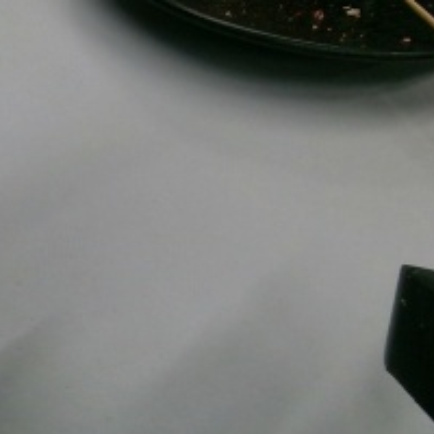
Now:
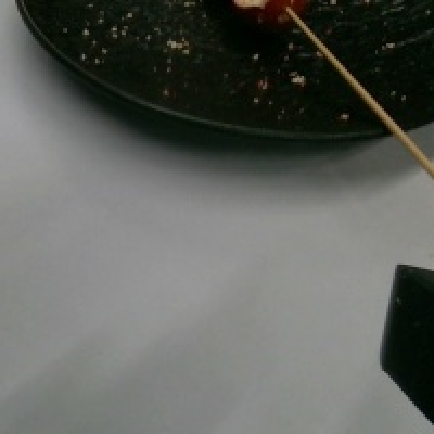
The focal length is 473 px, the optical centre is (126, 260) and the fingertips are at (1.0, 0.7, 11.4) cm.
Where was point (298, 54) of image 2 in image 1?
out of view
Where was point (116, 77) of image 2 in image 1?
out of view
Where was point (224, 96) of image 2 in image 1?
[282, 20]
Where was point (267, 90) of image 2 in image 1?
[324, 19]
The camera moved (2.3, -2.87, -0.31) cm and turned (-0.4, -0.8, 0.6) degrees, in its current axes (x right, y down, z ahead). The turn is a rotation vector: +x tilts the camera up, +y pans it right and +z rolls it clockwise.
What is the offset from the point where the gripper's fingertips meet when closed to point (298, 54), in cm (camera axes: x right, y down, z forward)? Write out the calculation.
Same point in image 1: out of view, so can't triangulate
Estimated depth ≈ 19.9 cm
Right of the camera = (x - centre x) × depth / focal length = (298 - 126) × 19.9 / 473 = 7.2 cm
Down from the camera = (y - centre y) × depth / focal length = (54 - 260) × 19.9 / 473 = -8.7 cm
From the fingertips = (right, down, depth) - fingertips = (7.2, -8.7, 19.9) - (1.0, 0.7, 11.4) = (6.2, -9.4, 8.5) cm
Between the fingers? no
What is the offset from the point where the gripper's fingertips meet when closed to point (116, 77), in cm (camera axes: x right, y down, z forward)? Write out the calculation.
Same point in image 1: out of view, so can't triangulate
Estimated depth ≈ 16.8 cm
Right of the camera = (x - centre x) × depth / focal length = (116 - 126) × 16.8 / 473 = -0.4 cm
Down from the camera = (y - centre y) × depth / focal length = (77 - 260) × 16.8 / 473 = -6.5 cm
From the fingertips = (right, down, depth) - fingertips = (-0.4, -6.5, 16.8) - (1.0, 0.7, 11.4) = (-1.4, -7.2, 5.4) cm
Between the fingers? no
